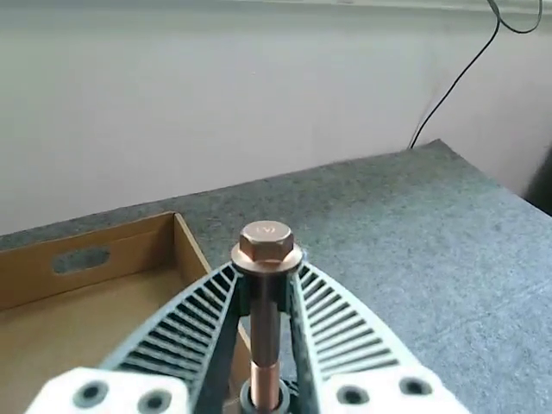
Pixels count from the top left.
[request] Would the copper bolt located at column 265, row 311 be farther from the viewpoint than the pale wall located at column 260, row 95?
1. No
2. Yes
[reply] 1
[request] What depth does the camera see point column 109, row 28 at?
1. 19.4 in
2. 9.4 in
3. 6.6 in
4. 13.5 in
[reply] 4
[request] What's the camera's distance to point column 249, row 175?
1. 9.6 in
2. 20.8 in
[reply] 2
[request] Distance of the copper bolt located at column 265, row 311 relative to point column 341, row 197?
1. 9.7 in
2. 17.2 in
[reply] 2
